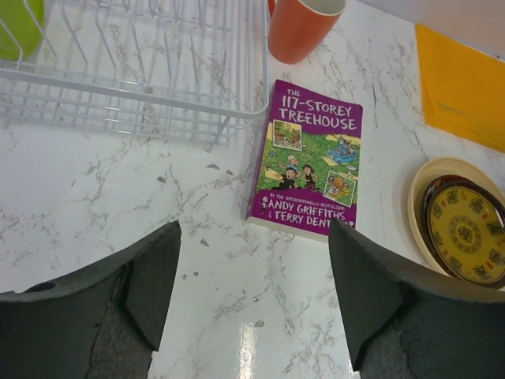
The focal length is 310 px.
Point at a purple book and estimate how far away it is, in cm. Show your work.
Position in the image: (312, 158)
Edge pixels: (258, 152), (358, 172)
Size in pixels = √((358 − 258)² + (172 − 152)²) = 102 px
Actual size ≈ 13.2 cm
Depth = focal length × actual size / size in pixels = 310 × 13.2 / 102 = 40.1 cm
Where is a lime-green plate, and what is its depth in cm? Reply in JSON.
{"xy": [20, 24], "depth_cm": 31.3}
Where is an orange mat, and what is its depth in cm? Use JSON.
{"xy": [465, 87], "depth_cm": 57.8}
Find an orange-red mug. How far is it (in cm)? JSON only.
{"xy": [304, 28], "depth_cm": 38.7}
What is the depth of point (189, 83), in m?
0.40
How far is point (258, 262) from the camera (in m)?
0.35
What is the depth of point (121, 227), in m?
0.32
